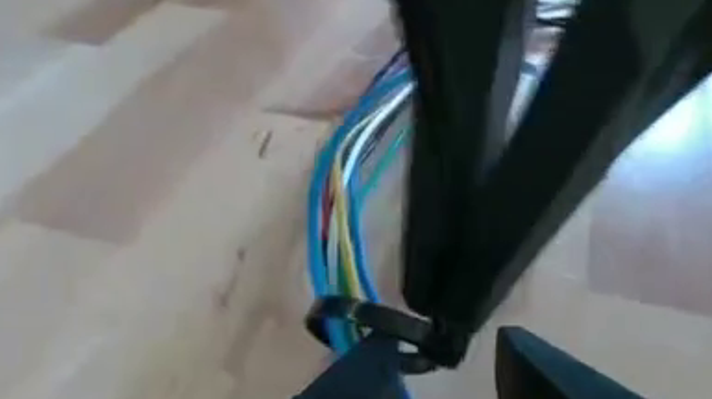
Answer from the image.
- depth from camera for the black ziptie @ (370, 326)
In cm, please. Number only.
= 10.5
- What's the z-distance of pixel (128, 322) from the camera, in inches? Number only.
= 6.4
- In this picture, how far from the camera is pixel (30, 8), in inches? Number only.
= 12.7
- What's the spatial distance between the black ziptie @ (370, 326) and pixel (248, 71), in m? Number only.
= 0.191
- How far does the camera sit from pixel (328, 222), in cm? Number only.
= 19.1
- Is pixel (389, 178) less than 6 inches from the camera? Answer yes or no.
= No.
